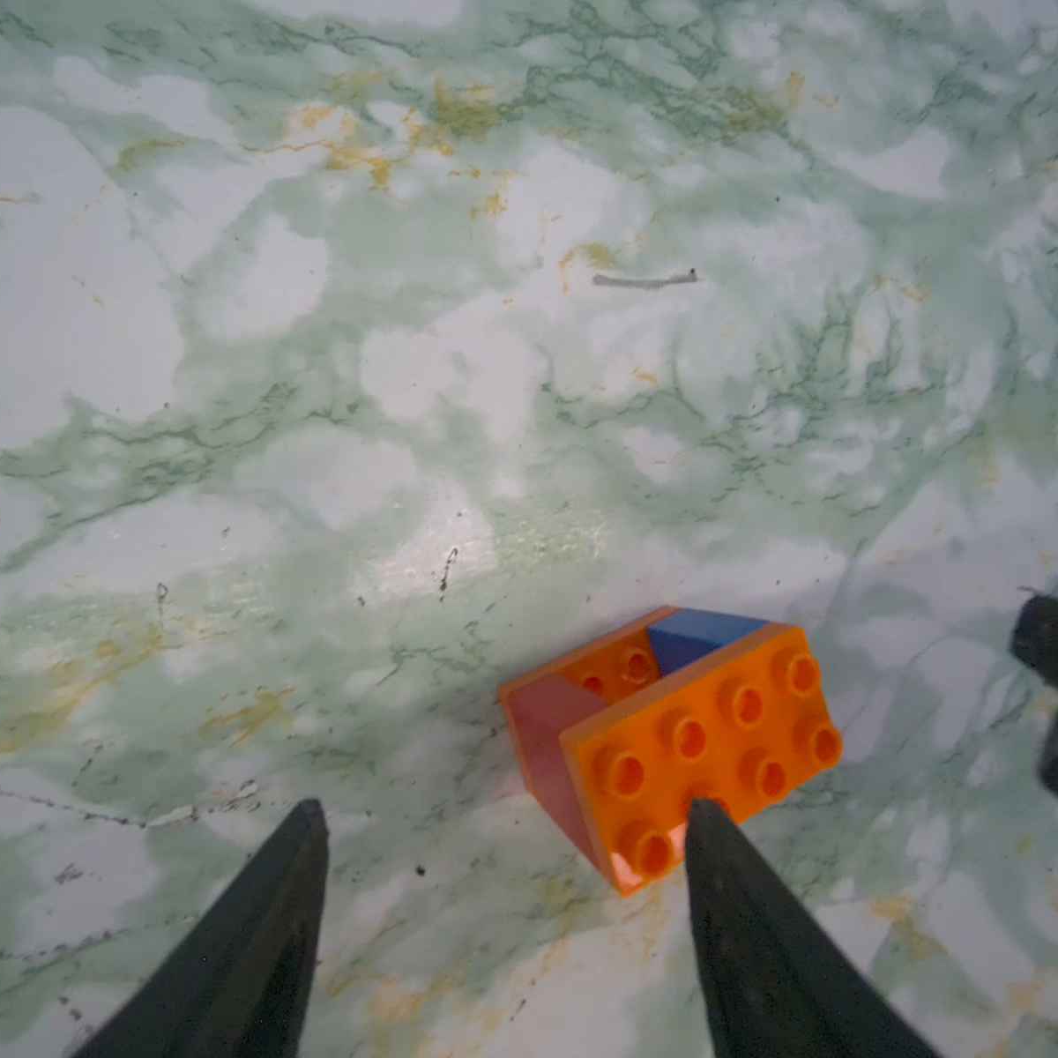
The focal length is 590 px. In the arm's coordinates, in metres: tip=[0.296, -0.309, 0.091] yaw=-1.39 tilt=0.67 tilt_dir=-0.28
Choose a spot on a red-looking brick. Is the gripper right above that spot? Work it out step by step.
Red-looking brick: pixel (540, 733)
Going straight down, the gripper lands at: (404, 720)
Gap right in the image: about 0.029 m
Gap up in the image: about 0.002 m
Image right, in the arm's axes = (cos(yaw), sin(yaw)) = (cos(-1.39), sin(-1.39)) = (0.180, -0.984)
Image up, in the arm's axes = (-sin(yaw), cos(yaw)) = (0.984, 0.180)
Move = gap right * image right + gap up * image up = 0.029 * (0.180, -0.984) + 0.002 * (0.984, 0.180) = (0.007, -0.028) m
Target = tip + move = (0.296, -0.309) + (0.007, -0.028) = (0.303, -0.337) m
Length of the move = sqrt(0.007^2 + (-0.028)^2) = 0.029 m
Lined up (within 0.02 m)? 0.029 >= 0.02, so no
